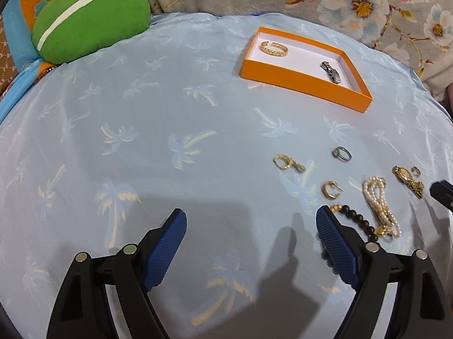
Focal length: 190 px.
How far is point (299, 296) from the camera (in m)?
0.10
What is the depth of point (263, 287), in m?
0.10
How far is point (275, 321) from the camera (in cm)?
8.9
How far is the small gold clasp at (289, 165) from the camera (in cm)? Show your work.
Real size ≈ 2.8 cm
Endpoints: (274, 157), (301, 172)
Apparent size = √((301 - 274)² + (172 - 157)²) = 31 px
Depth = focal length × real size / apparent size = 190 × 2.8 / 31 = 17.2 cm
